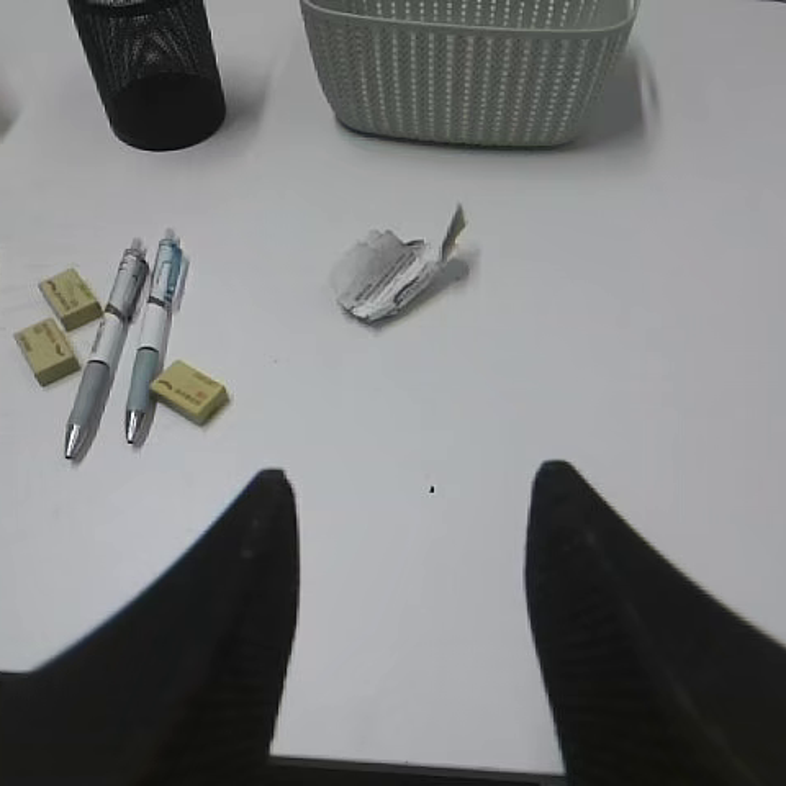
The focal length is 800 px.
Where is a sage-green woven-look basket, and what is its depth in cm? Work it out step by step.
Position in the image: (462, 72)
Edges: (318, 73), (609, 73)
Apparent span = 609 - 318 = 291 px
Physical span ≈ 17.4 cm
Depth = focal length × physical span / apparent span = 800 × 17.4 / 291 = 47.8 cm
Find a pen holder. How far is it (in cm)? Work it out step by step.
Position in the image: (149, 48)
Edges: (95, 80), (214, 55)
Apparent span = √((214 - 95)² + (80 - 55)²) = 122 px
Physical span ≈ 7.2 cm
Depth = focal length × physical span / apparent span = 800 × 7.2 / 122 = 47.2 cm
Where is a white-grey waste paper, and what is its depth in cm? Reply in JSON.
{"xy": [382, 271], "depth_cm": 45.0}
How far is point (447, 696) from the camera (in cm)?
31.5
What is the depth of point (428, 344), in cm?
42.0
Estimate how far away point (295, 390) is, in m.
0.40
